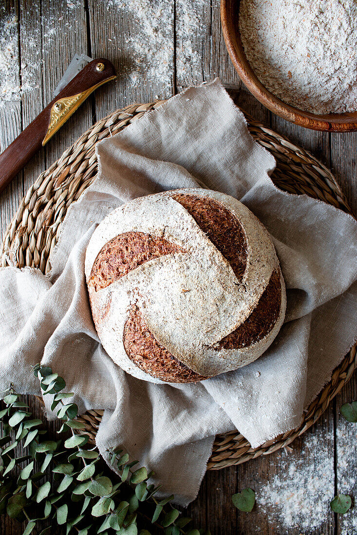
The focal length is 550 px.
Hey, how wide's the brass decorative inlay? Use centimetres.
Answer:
2.3 cm
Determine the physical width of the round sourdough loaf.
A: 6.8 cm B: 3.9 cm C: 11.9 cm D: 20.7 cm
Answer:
D
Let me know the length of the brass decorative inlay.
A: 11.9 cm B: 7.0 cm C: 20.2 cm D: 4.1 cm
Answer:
A
